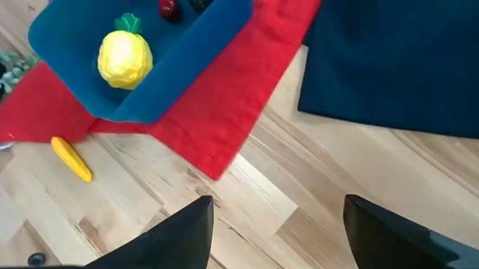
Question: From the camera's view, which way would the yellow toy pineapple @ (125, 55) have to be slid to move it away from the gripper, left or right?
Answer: left

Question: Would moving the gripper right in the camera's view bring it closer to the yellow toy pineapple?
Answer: no

